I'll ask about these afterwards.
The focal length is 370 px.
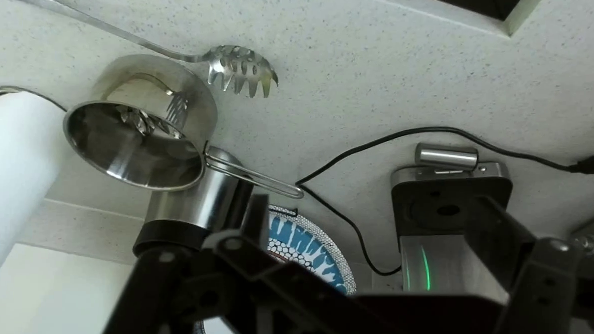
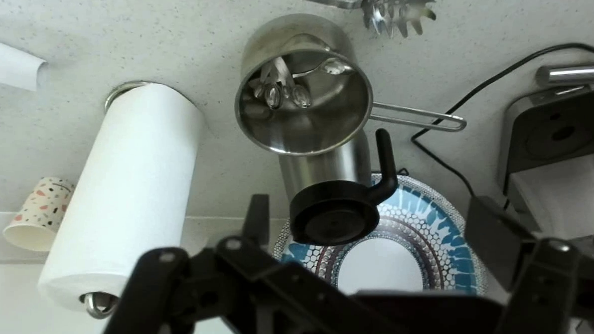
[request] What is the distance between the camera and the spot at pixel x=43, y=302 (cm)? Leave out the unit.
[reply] 66.4
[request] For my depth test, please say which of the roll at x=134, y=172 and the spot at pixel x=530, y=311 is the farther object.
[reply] roll at x=134, y=172
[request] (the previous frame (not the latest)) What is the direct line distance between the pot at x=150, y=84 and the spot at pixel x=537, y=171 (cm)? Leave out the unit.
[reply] 54.9
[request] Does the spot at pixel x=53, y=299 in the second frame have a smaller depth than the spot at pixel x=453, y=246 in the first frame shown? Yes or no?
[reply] yes
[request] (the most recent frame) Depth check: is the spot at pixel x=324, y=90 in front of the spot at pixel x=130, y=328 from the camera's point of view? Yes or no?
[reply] no
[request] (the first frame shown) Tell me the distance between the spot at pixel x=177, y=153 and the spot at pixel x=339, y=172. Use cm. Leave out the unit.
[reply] 25.3
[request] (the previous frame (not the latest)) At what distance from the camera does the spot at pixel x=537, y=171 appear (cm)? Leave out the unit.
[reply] 54.8
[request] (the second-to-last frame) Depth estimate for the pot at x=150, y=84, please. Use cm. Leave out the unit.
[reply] 41.9
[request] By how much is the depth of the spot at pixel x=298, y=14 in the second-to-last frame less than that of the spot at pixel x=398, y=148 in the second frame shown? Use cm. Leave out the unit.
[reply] 26.6
